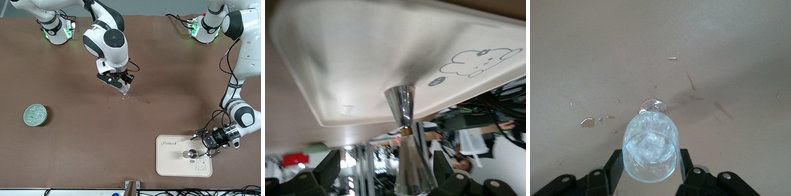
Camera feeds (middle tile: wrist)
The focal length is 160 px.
gripper-frame up/down to the jigger at (406, 139): 1.5 centimetres up
the jigger at (406, 139) lateral side: right
depth at the jigger at (406, 139): 18.1 centimetres
